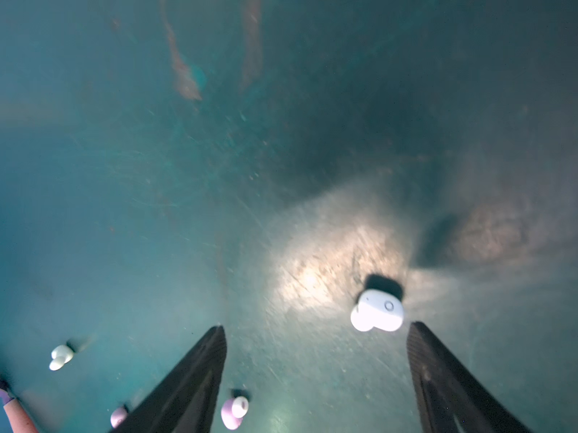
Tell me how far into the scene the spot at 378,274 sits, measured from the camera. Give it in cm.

12.2 cm.

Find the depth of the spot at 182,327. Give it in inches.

8.4 in.

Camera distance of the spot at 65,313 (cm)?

29.7 cm.

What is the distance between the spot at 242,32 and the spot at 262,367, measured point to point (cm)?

19.9 cm.

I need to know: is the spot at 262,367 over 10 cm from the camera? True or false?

True.

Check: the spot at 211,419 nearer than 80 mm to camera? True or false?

False.

